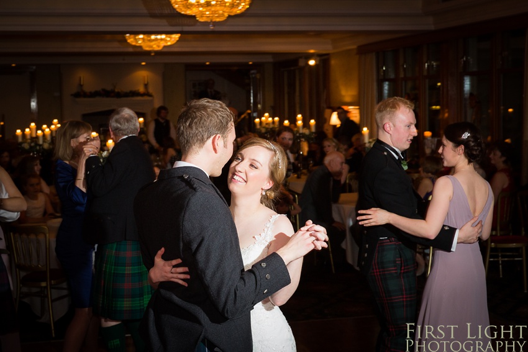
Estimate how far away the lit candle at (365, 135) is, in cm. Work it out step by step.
Edges: (365, 126), (365, 143)
Real size ≈ 21.7 cm
Size in the image = 143 − 126 = 17 px
Focal length ≈ 600 px
Distance = focal length × real size ÷ size in the image = 600 × 21.7 ÷ 17 = 765.9 cm
